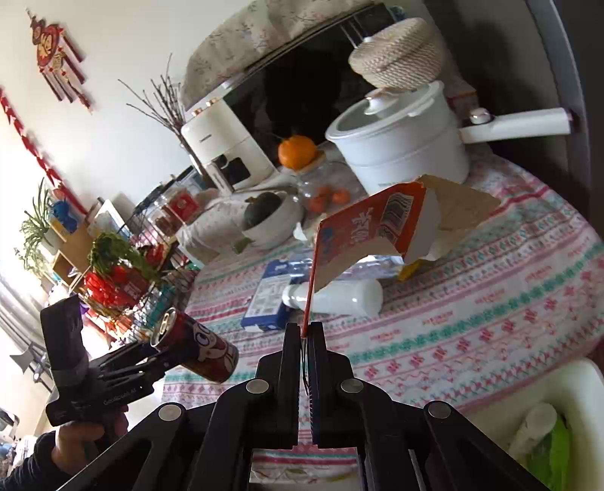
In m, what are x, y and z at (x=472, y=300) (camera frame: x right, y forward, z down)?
(0.205, 0.296, 0.055)

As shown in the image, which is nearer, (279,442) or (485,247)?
(279,442)

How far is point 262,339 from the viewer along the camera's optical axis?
0.469 metres

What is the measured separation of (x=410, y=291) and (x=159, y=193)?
117.3 cm

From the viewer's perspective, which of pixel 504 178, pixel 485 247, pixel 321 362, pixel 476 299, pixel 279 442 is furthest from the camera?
pixel 504 178

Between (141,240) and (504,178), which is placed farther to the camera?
(141,240)

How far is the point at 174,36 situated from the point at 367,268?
107.7cm

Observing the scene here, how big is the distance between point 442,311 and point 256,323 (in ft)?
0.980

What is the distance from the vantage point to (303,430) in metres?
0.295

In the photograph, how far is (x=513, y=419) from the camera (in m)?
0.189

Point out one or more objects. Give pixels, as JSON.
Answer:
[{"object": "white bin", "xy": [528, 408]}]

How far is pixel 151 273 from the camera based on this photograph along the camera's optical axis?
0.726 m

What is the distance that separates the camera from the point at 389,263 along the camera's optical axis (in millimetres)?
347

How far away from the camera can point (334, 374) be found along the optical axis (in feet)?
0.241

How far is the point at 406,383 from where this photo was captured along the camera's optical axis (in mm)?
276

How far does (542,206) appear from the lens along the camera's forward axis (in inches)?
11.83

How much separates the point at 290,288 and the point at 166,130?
0.978 meters

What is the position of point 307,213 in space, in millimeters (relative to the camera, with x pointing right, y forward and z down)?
(10, 694, -100)
